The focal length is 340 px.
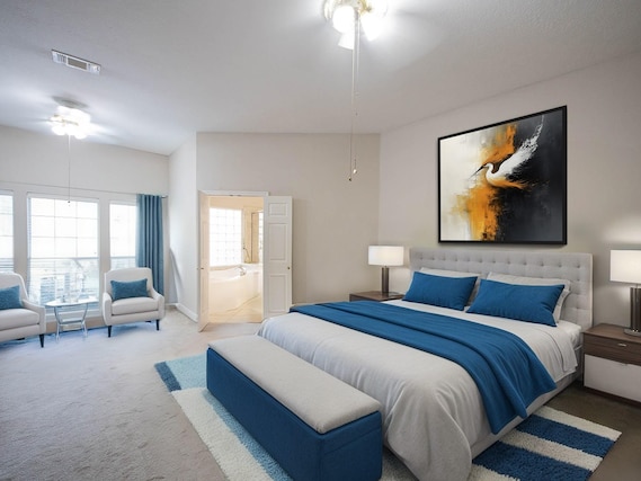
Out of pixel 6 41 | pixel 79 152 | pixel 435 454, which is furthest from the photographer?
pixel 79 152

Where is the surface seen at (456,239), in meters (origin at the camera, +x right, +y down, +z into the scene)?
(1.67, -0.01, 4.07)

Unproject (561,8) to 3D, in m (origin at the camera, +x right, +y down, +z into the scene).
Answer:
(1.68, -1.62, 2.29)

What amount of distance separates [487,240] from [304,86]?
265 cm

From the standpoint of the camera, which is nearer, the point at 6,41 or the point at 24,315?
the point at 6,41

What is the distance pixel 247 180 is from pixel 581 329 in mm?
4508

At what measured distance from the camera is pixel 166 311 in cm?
630

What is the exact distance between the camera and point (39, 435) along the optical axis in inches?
92.8

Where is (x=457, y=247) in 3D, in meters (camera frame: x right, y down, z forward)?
(1.71, 0.08, 4.11)

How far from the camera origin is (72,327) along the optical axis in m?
5.16

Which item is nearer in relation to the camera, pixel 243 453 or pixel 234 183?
pixel 243 453

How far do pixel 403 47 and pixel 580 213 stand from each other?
2.26 meters

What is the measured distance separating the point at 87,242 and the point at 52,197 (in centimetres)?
83

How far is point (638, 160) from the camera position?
2.80 m

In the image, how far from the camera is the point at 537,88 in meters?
3.37

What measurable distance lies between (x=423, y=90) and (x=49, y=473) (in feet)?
14.1

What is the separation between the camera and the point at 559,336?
2631mm

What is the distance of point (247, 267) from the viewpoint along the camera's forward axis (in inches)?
312

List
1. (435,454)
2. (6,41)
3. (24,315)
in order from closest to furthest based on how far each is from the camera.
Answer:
(435,454) → (6,41) → (24,315)

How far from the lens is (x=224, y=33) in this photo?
2.68 meters

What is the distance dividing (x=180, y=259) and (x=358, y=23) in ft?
16.2

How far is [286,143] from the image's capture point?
17.1 ft

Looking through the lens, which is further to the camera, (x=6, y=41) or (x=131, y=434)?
(x=6, y=41)
